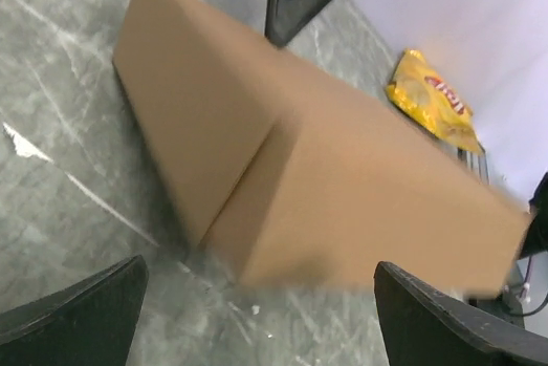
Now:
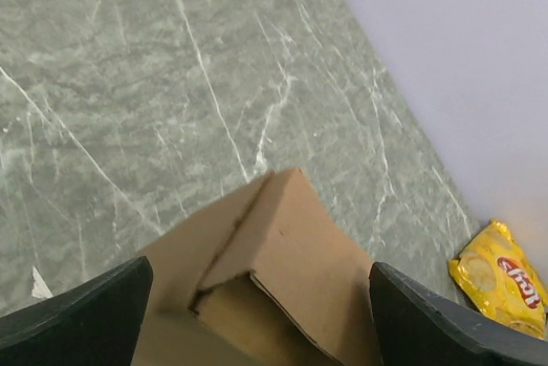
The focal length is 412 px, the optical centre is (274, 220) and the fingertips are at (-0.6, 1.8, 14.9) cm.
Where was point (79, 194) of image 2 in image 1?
[17, 37]
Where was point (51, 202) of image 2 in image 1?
out of view
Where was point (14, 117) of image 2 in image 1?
out of view
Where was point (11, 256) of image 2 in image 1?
out of view
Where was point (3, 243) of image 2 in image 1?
out of view
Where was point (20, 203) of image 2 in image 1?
out of view
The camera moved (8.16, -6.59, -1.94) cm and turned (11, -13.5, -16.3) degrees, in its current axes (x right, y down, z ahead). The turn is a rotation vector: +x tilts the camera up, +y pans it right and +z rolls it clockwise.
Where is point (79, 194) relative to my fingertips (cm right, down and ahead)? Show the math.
Match in image 1: (17, 37)
Lens distortion: small
Corrected for the turn = (17, 37) rotated by (-11, 13.5, 16.3) degrees = (188, 95)
Disparity in x = 188 - 79 = 109 px
Pixels from centre = 188 - 274 = -86 px
Depth = (focal length * move right - pixels from centre * move ahead) / disparity = (412 * 8.16 - (-86) * (-1.94)) / 109 = (3361.92 - 166.84) / 109 = 3195.08 / 109 = 29.3 cm
Right of the camera = (x - centre x) * depth / focal length = (79 - 274) * 29.3 / 412 = -13.9 cm
Down from the camera = (y - centre y) * depth / focal length = (194 - 220) * 29.3 / 412 = -1.8 cm
From the fingertips = (right, down, depth) - fingertips = (-13.9, -1.8, 29.3) - (-0.6, 1.8, 14.9) = (-13.3, -3.6, 14.4) cm
Between the fingers? no
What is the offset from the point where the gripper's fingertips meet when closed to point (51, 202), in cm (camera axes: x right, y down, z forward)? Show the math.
Match in image 1: out of view, so can't triangulate
Estimated depth ≈ 28.0 cm
Right of the camera = (x - centre x) * depth / focal length = (51 - 274) * 28.0 / 412 = -15.2 cm
Down from the camera = (y - centre y) * depth / focal length = (202 - 220) * 28.0 / 412 = -1.2 cm
From the fingertips = (right, down, depth) - fingertips = (-15.2, -1.2, 28.0) - (-0.6, 1.8, 14.9) = (-14.6, -3.0, 13.1) cm
Between the fingers? no
